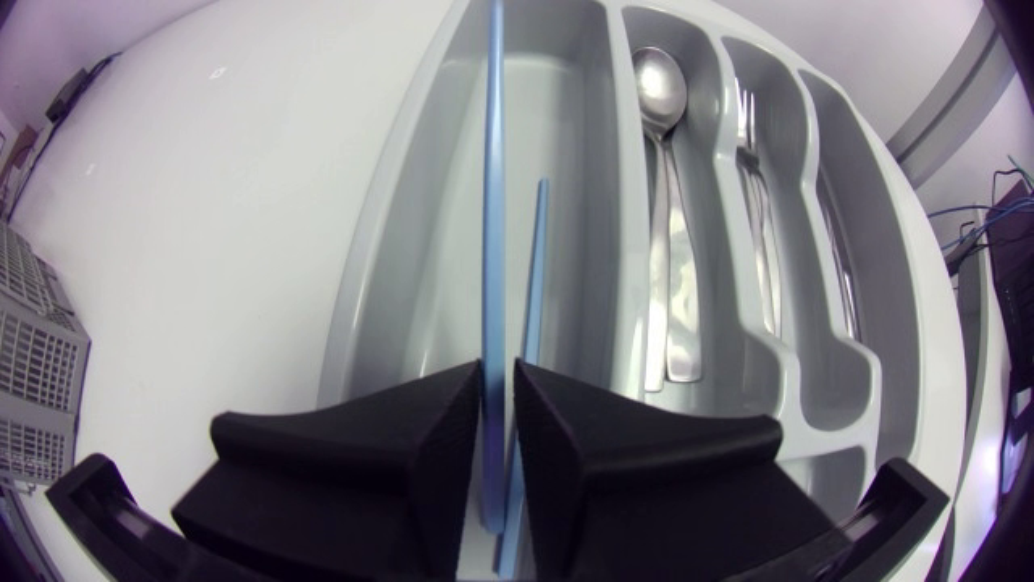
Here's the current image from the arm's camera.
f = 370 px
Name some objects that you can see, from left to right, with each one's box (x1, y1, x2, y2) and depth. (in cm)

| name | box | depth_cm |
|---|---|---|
| gray cutlery tray | [320, 0, 931, 519] | 10.0 |
| silver spoon | [633, 47, 701, 391] | 14.5 |
| silver fork | [737, 79, 782, 336] | 17.1 |

